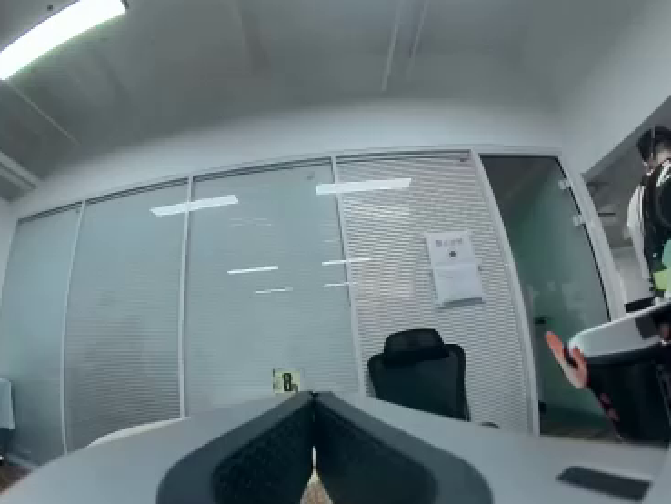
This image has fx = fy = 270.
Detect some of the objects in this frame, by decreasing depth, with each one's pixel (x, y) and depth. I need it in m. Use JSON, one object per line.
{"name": "white paper notice", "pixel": [455, 268], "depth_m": 1.639}
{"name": "black office chair", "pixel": [415, 368], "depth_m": 1.352}

